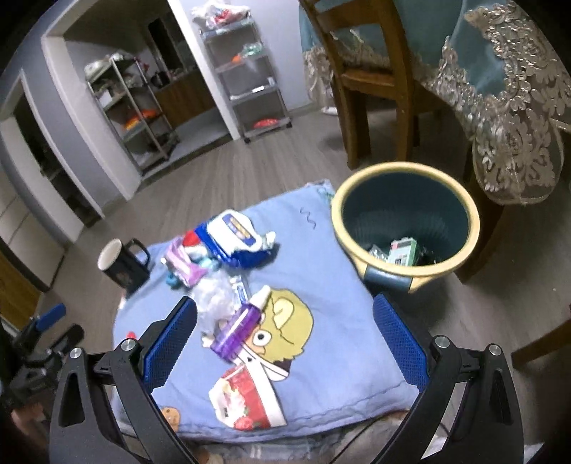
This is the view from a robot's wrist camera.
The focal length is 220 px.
Input: Can you estimate how wide the purple bottle at 227,345 actually is?
Output: 3.5 cm
Input: Guess how far the purple bottle at 227,345 is from the lens.
Output: 26.5 cm
